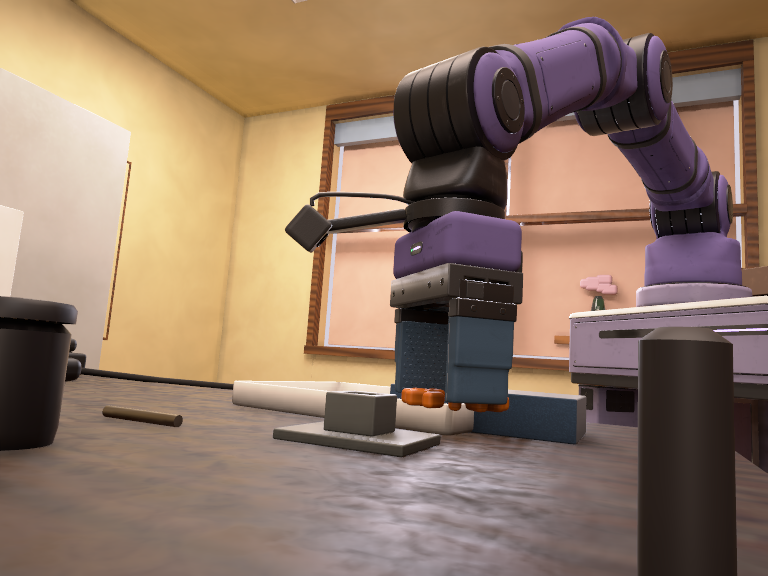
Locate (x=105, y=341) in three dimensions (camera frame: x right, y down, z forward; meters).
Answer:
(-1.682, 0.323, 3.295)

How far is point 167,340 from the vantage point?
12.250 feet

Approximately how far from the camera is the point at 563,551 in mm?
239

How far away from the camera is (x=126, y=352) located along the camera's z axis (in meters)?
3.43

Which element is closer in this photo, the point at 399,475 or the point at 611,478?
the point at 399,475

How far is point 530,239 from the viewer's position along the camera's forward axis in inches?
138.29

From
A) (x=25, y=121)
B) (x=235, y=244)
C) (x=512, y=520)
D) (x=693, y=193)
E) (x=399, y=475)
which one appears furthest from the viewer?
(x=235, y=244)

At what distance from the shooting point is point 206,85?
13.007 feet

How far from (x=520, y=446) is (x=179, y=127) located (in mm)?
3842

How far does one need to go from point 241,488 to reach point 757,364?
0.77 meters

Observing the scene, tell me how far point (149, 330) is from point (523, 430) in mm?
3421

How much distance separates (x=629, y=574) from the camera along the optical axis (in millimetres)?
216

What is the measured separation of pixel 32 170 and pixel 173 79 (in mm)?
1963

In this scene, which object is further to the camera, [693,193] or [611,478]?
[693,193]

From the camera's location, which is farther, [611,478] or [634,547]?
[611,478]

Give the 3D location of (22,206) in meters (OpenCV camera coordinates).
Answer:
(-1.357, -0.306, 2.048)

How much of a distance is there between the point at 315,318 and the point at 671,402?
378.7 cm

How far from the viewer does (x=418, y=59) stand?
3441 millimetres

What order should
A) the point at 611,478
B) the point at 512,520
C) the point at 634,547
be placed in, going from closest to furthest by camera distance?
the point at 634,547, the point at 512,520, the point at 611,478

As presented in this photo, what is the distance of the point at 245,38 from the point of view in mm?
3339

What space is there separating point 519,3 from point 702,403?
316.9cm

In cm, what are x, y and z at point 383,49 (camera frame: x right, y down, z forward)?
(-0.3, -146.8, 335.7)

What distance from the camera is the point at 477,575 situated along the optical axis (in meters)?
0.20
